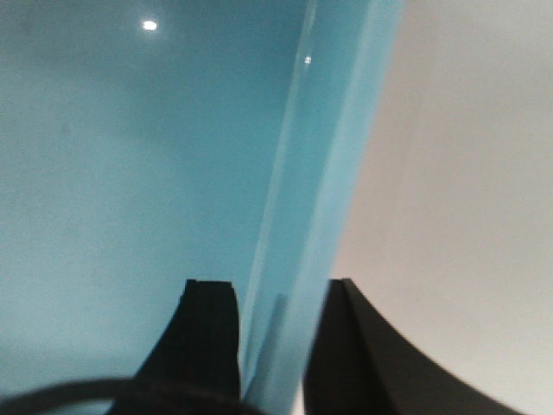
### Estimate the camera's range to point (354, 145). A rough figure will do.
17 cm

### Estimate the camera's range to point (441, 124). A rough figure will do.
17 cm

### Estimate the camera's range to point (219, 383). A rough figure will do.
7 cm

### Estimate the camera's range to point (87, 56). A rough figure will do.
17 cm

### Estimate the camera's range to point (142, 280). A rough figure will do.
18 cm

